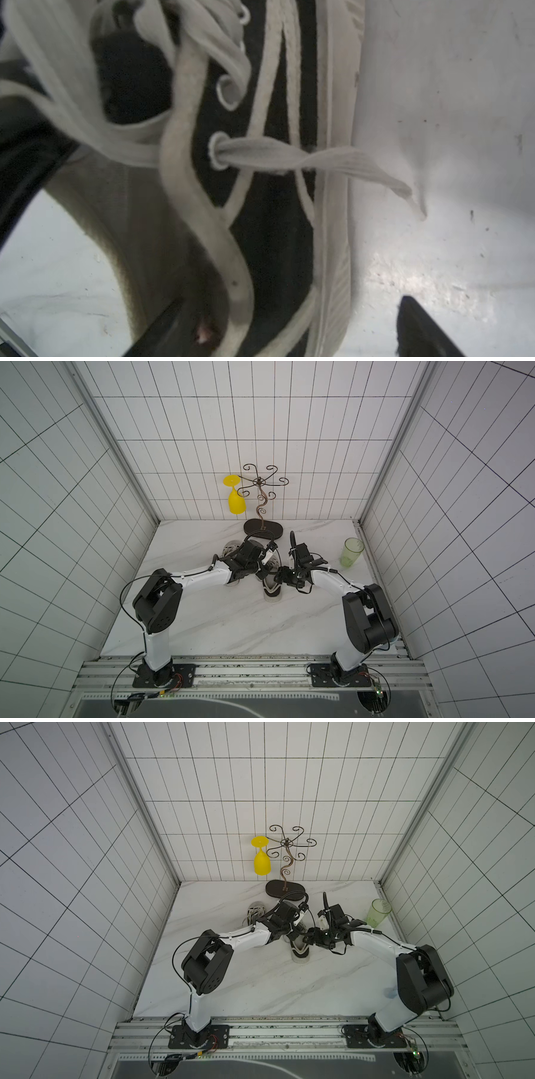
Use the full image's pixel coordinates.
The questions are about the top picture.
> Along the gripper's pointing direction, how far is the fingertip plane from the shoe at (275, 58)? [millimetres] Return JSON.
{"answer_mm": 43}
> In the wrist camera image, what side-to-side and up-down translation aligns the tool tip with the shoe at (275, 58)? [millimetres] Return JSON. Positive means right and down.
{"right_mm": -7, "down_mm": -65}
